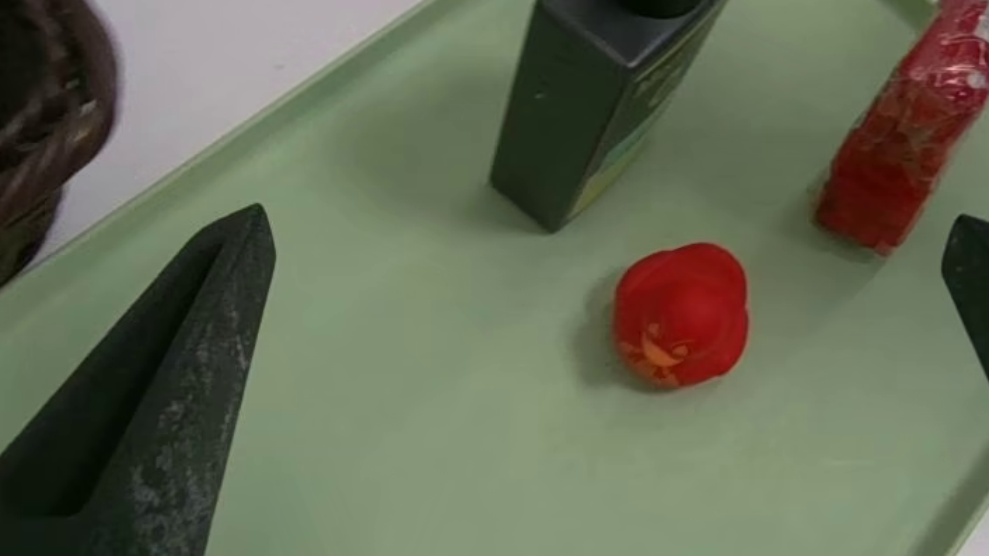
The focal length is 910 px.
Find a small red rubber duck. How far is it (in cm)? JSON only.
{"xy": [684, 289], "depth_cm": 28.0}
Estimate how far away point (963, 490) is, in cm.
30.9
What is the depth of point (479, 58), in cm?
34.8
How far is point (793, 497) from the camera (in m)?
0.30
